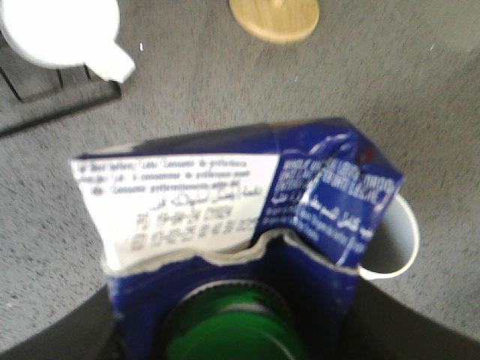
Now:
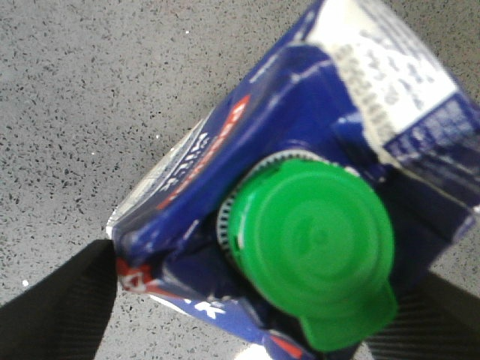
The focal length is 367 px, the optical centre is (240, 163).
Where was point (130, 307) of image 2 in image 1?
hidden
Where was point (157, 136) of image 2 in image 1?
hidden
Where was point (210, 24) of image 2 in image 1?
hidden
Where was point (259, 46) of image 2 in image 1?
hidden
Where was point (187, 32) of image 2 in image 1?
hidden
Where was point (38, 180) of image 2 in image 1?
hidden
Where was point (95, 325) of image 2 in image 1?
on the gripper
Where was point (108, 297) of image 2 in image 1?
on the gripper
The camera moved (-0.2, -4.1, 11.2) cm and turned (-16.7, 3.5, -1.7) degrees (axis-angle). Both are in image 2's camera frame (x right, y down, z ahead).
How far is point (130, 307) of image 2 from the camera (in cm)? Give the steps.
Same point in image 1: hidden, so can't triangulate
Depth by eye ≈ 25.2 cm
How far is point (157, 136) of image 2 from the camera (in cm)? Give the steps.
Same point in image 1: hidden, so can't triangulate
Depth by eye ≈ 27.2 cm
